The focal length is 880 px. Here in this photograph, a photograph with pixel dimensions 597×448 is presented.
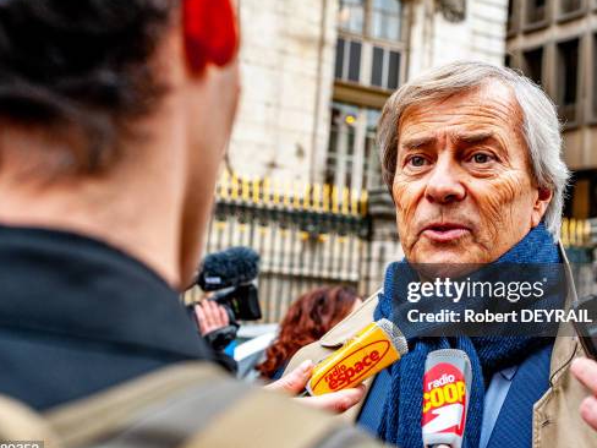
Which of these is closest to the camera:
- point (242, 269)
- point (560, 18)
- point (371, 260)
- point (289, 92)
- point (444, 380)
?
point (444, 380)

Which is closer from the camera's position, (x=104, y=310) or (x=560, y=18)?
(x=104, y=310)

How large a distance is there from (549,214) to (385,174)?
53 centimetres

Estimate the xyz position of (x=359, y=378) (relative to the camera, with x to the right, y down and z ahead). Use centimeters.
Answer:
(13, 34, 192)

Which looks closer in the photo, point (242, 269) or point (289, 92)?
point (242, 269)

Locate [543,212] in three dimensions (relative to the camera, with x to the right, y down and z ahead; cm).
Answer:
(72, -3, 256)

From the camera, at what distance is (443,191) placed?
2.39m

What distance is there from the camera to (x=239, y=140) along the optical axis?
52.8ft

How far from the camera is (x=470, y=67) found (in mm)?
2504

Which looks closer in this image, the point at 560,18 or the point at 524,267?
the point at 524,267

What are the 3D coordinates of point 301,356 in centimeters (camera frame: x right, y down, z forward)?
(1, 40, 262)

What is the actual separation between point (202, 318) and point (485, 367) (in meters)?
2.92

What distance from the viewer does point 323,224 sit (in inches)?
541

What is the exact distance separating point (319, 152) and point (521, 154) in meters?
14.8

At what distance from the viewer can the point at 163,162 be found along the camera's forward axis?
0.91 meters

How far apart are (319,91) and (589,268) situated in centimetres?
626

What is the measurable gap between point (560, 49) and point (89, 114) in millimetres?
28313

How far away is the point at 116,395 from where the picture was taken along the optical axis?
80 centimetres

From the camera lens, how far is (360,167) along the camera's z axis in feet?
61.1

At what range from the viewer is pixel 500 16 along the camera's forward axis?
62.7 ft

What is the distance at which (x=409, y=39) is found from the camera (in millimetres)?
18812

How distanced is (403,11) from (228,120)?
18.7 meters

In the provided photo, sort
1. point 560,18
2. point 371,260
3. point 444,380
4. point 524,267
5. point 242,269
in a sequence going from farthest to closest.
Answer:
1. point 560,18
2. point 371,260
3. point 242,269
4. point 524,267
5. point 444,380
